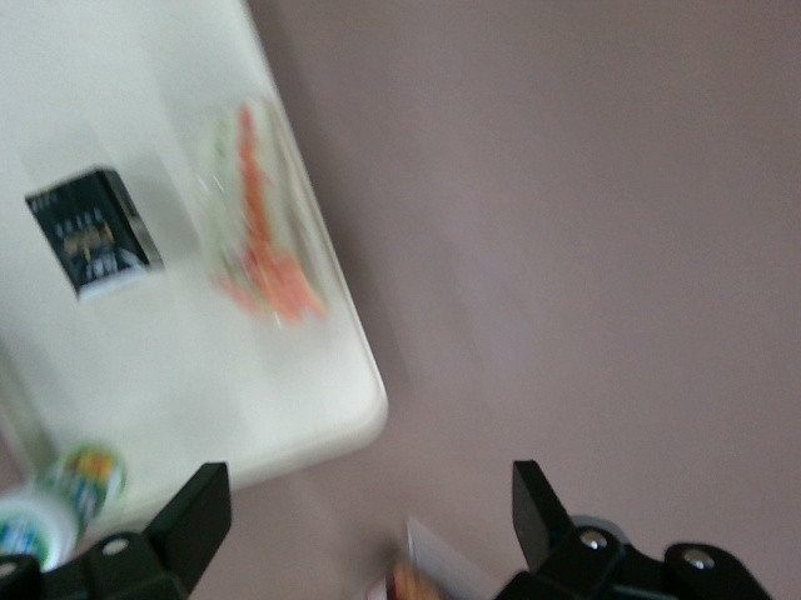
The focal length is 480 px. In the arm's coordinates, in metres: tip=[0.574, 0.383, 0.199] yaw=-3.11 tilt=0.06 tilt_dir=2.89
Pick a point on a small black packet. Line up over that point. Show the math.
Small black packet: at (88, 215)
Where the gripper would land: (378, 331)
Gap right in the picture: about -0.186 m
Gap up in the picture: about 0.089 m
Picture right, in the arm's axes = (cos(yaw), sin(yaw)) = (cos(-3.11), sin(-3.11)) = (-1.000, -0.032)
Picture up, in the arm's axes = (-sin(yaw), cos(yaw)) = (0.032, -1.000)
Move = gap right * picture right + gap up * picture up = -0.186 * (-1.000, -0.032) + 0.089 * (0.032, -1.000) = (0.189, -0.083) m
Goal = tip + move = (0.574, 0.383) + (0.189, -0.083) = (0.763, 0.300) m
Distance to move = sqrt(0.189^2 + (-0.083)^2) = 0.206 m
Lined up before moving (within 0.02 m)? 0.206 >= 0.02, so no
